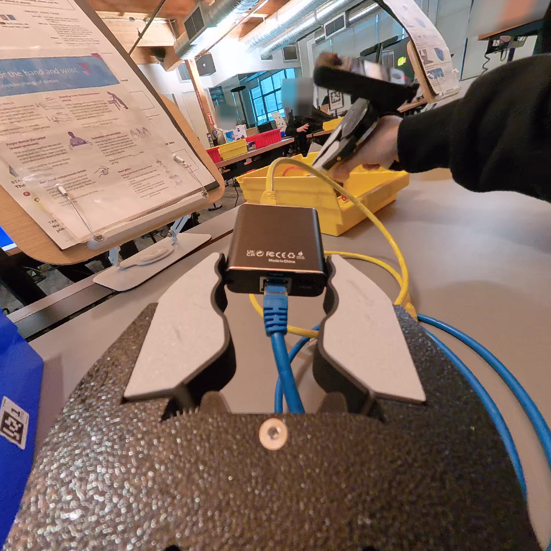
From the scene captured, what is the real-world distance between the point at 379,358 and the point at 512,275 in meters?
0.267

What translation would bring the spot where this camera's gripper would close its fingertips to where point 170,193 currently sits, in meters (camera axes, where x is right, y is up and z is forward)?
(-0.187, 0.136, 0.270)

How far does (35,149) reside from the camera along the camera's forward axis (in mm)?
325

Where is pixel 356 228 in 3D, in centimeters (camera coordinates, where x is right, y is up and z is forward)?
(14.1, 8.1, 40.3)

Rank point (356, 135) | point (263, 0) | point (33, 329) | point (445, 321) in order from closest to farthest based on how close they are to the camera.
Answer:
point (445, 321) → point (356, 135) → point (33, 329) → point (263, 0)

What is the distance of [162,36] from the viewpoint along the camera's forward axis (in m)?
4.962

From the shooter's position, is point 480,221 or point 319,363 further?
point 480,221

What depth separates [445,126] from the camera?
272 mm

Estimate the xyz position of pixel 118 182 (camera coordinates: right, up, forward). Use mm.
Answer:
(-255, 150, 375)

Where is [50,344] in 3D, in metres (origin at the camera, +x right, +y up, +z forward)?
(-0.315, -0.097, 0.324)

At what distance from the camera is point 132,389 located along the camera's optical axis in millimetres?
61

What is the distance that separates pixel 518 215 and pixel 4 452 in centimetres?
59.3

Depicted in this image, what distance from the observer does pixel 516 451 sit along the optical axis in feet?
0.409

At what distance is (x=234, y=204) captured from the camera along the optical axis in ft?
12.673

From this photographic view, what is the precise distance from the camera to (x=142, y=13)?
402.2 centimetres

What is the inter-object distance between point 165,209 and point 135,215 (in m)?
0.046

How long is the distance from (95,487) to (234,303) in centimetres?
26.4

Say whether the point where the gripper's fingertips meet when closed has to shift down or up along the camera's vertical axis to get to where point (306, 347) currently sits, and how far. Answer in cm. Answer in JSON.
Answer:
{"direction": "down", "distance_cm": 7.9}

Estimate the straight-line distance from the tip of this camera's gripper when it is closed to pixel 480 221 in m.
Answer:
0.353

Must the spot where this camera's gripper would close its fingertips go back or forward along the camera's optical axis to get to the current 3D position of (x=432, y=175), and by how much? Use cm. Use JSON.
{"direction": "forward", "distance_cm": 40.2}

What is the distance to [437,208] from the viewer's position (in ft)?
1.294

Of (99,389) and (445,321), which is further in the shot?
(445,321)

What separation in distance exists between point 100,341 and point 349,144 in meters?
0.433

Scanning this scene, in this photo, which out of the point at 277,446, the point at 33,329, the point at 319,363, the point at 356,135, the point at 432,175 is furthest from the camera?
the point at 432,175

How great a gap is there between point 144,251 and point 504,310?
63.0 centimetres

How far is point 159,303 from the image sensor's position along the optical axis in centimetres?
8.9

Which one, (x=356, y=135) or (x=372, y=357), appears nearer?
(x=372, y=357)
